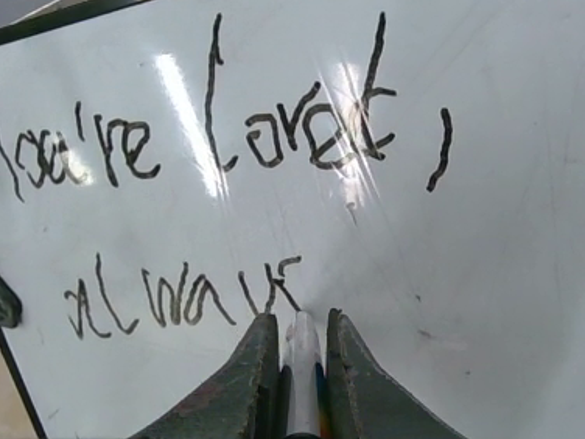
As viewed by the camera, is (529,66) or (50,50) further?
(50,50)

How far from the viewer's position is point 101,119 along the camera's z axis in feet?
0.741

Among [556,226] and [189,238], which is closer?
[556,226]

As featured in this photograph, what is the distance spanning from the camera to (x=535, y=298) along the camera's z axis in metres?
0.183

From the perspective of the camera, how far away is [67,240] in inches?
9.99

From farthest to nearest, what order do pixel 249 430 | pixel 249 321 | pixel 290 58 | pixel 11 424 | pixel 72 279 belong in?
1. pixel 11 424
2. pixel 72 279
3. pixel 249 321
4. pixel 290 58
5. pixel 249 430

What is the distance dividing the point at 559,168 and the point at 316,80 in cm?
7.6

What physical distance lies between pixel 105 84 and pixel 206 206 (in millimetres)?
56

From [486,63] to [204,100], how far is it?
0.091 metres

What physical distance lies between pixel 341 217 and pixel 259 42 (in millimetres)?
61

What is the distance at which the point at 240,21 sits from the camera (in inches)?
7.57

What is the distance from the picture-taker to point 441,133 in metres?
0.178

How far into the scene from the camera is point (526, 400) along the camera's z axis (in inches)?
7.70

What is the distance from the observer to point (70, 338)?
27.4 centimetres

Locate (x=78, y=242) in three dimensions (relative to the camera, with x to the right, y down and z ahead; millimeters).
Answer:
(-87, 9, 252)

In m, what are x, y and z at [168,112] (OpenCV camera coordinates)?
(-0.042, -0.036, 0.214)

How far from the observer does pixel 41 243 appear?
0.261m

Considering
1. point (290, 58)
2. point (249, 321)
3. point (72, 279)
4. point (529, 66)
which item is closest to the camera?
point (529, 66)

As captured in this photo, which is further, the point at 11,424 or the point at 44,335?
the point at 11,424

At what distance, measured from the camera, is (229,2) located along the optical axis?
0.191m

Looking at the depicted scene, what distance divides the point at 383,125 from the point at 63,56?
120 millimetres

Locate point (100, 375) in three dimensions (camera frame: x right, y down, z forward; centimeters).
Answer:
(-8.6, 7.0, 27.5)

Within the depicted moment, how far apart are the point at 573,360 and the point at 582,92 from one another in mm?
83
